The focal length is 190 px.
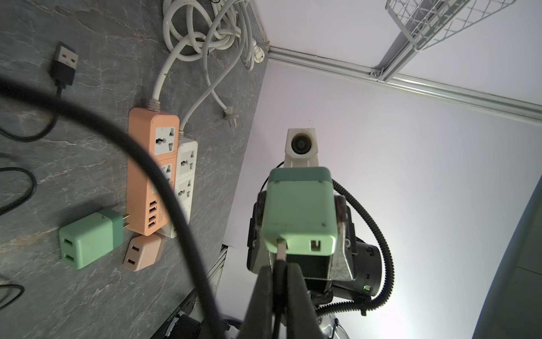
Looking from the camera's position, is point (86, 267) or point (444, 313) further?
point (444, 313)

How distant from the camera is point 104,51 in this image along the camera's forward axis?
0.18 meters

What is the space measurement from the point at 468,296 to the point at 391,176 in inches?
19.07

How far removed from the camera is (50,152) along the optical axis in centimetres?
16.5

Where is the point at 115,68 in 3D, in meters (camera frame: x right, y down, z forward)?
(-0.163, -0.096, 0.197)

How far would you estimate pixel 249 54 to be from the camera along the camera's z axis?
33.5 centimetres

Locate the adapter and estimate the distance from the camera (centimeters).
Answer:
(298,211), 9.3 centimeters

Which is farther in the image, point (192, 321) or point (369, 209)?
point (369, 209)

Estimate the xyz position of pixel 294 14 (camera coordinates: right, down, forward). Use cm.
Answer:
(5.4, -37.1, 49.4)

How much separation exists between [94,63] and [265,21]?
0.50 meters

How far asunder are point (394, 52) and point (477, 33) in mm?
166

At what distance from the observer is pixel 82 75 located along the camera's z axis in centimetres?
17.3

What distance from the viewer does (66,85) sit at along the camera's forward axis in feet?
0.52

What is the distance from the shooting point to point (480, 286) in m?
0.67

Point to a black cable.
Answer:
(164, 182)

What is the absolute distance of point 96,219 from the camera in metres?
0.20

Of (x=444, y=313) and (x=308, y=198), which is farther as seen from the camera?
(x=444, y=313)

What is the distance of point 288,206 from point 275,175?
0.02m

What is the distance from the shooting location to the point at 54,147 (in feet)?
0.55
